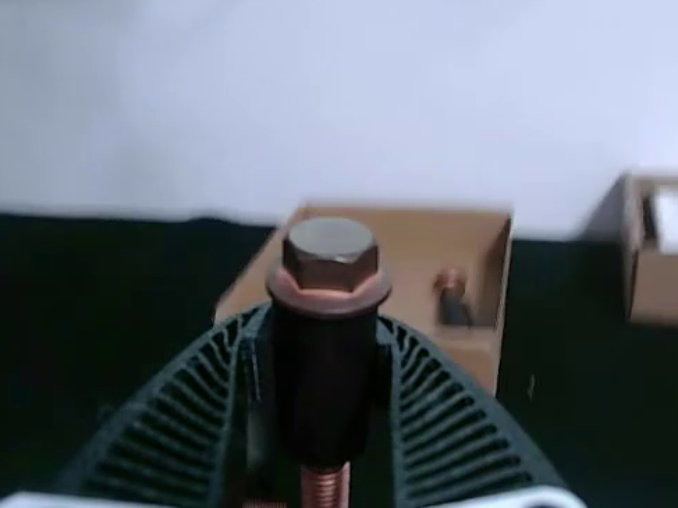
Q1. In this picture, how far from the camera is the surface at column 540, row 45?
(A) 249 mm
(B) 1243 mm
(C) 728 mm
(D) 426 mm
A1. D

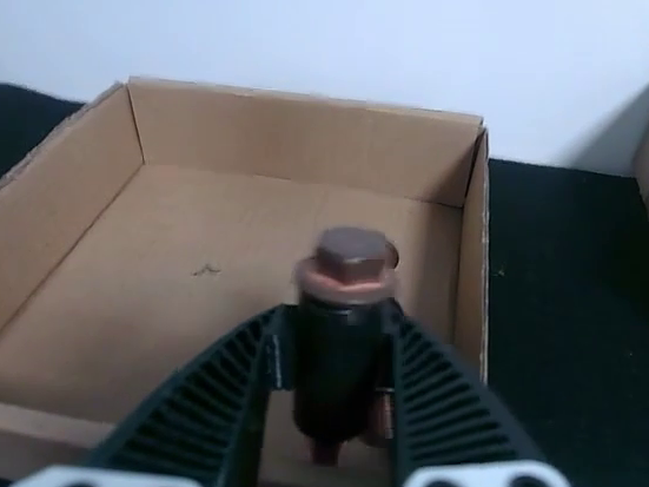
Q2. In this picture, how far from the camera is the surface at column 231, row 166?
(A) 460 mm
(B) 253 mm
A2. B

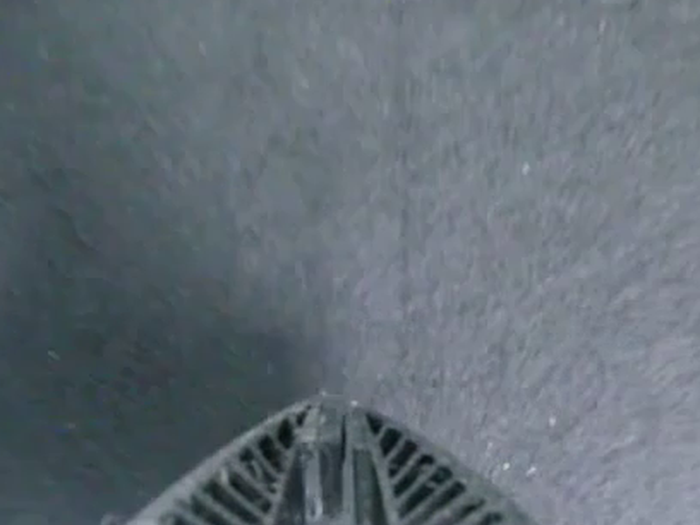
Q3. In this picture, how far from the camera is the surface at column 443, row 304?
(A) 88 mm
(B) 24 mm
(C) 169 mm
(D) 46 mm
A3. C

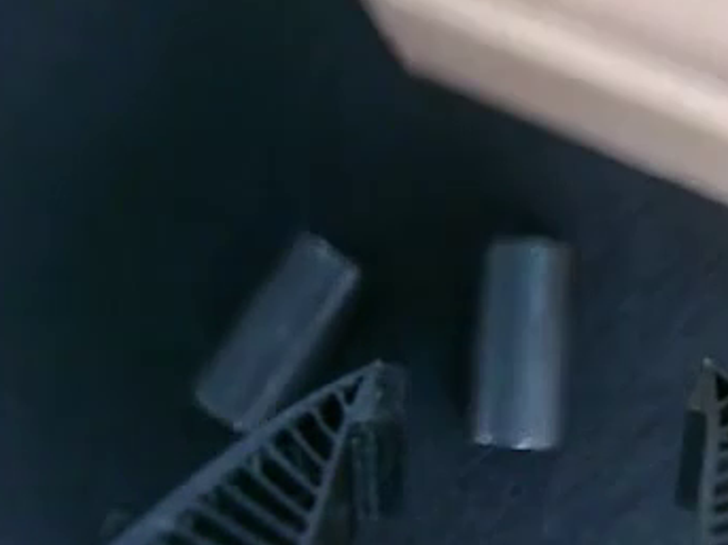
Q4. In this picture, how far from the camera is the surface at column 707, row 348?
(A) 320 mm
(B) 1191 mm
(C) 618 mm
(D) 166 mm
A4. D

